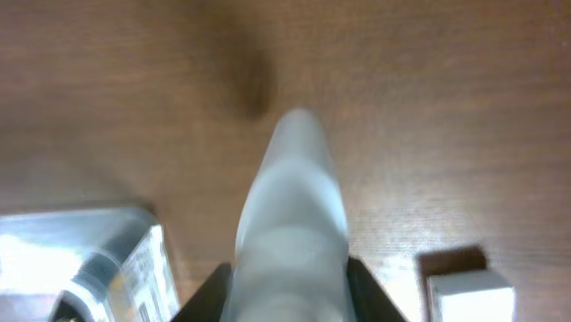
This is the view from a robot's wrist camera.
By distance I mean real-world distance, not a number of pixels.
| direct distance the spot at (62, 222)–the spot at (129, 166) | 0.081 metres. |
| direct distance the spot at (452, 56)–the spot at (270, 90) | 0.122 metres. |
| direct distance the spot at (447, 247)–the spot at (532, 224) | 0.064 metres. |
